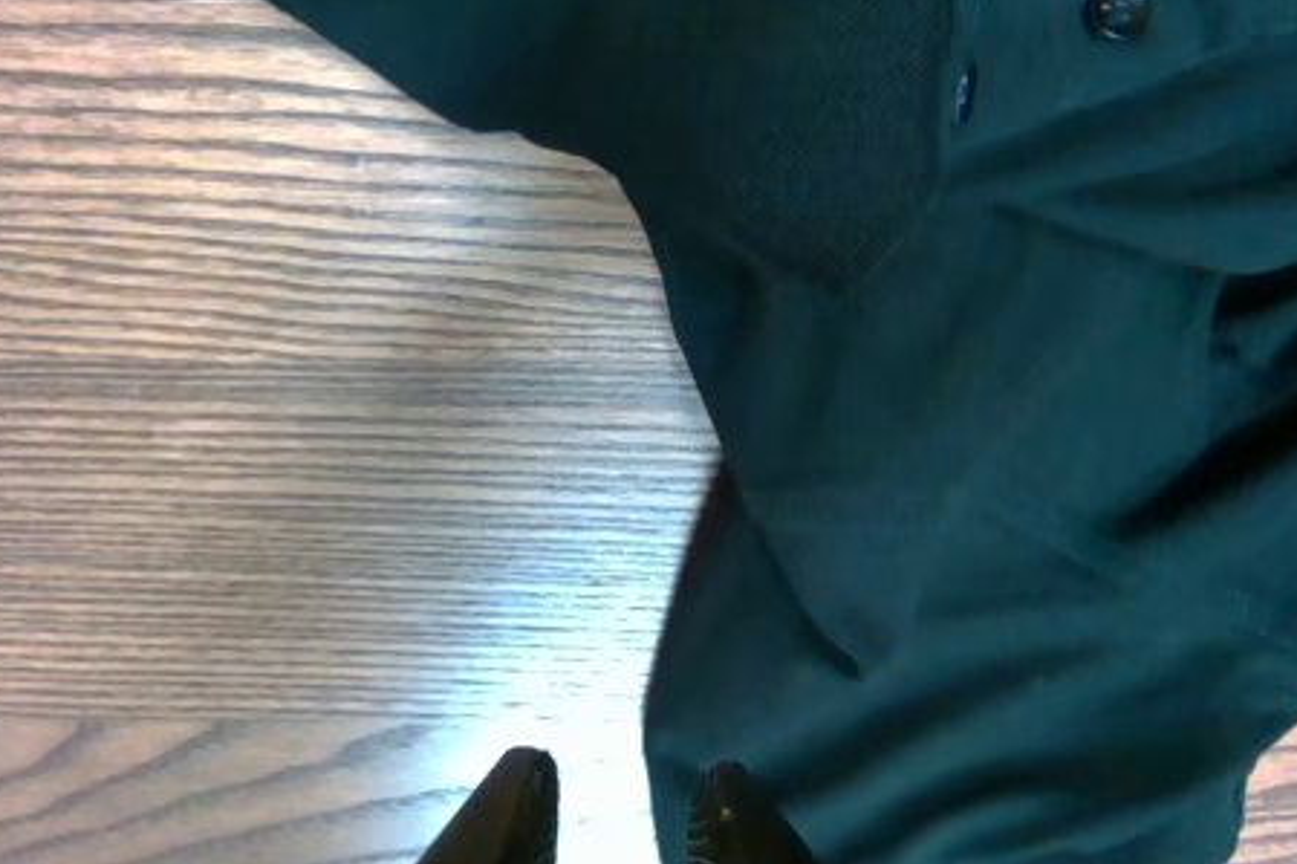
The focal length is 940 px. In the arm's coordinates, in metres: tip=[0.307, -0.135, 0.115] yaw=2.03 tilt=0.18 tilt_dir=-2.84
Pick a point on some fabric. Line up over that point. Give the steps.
Fabric: pixel (1119, 327)
Where the gripper would land: (610, 461)
Gap right in the image ≈ 0.105 m
Gap up in the image ≈ 0.033 m
Image right, in the arm's axes = (cos(yaw), sin(yaw)) = (cos(2.03), sin(2.03)) = (-0.443, 0.896)
Image up, in the arm's axes = (-sin(yaw), cos(yaw)) = (-0.896, -0.443)
Move = gap right × image right + gap up × image up = 0.105 × (-0.443, 0.896) + 0.033 × (-0.896, -0.443) = (-0.076, 0.079) m
New position = tip + move = (0.307, -0.135) + (-0.076, 0.079) = (0.231, -0.056) m
Length of the move = √((-0.076)² + 0.079²) = 0.110 m
Already lined up (within 0.02 m)? 0.110 ≥ 0.02, so no
